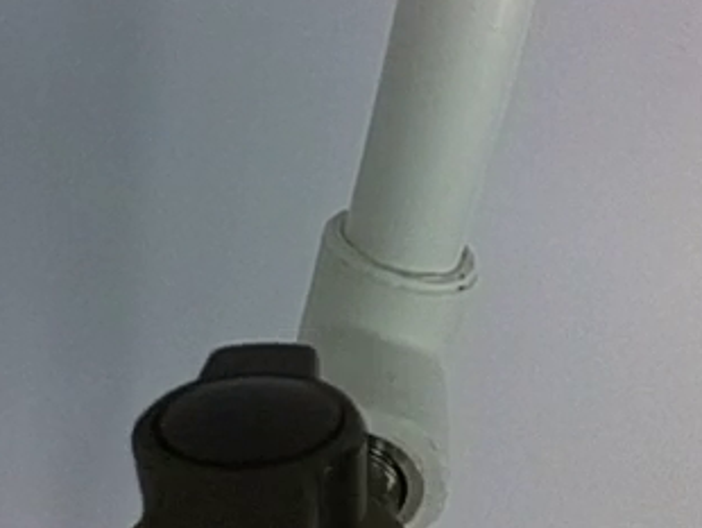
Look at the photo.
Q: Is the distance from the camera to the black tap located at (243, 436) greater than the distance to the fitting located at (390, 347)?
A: no
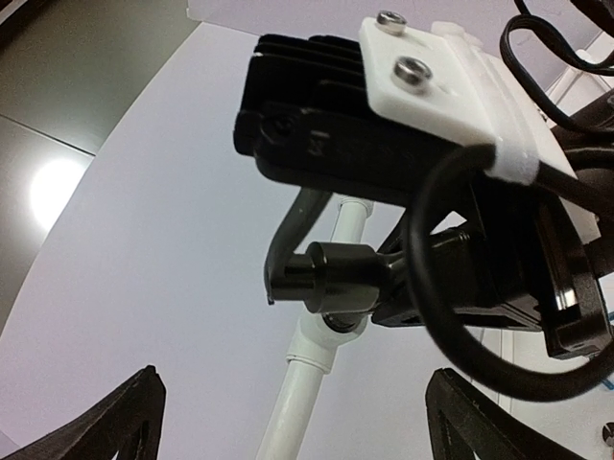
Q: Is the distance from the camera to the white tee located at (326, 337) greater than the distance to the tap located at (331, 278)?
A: yes
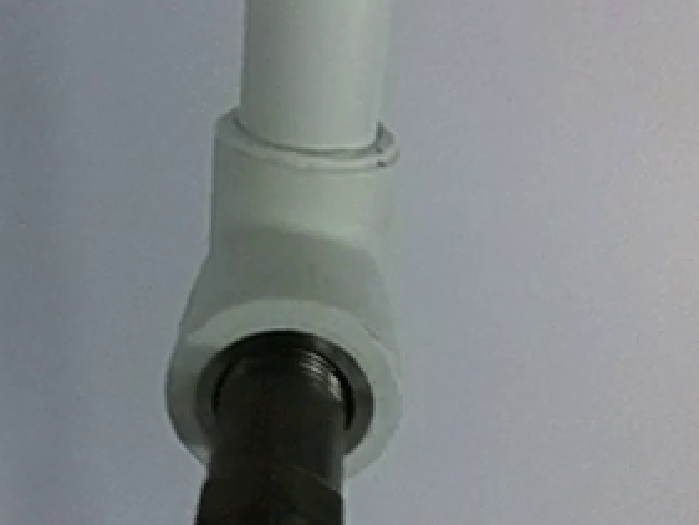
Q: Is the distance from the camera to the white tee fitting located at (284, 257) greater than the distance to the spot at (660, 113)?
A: no
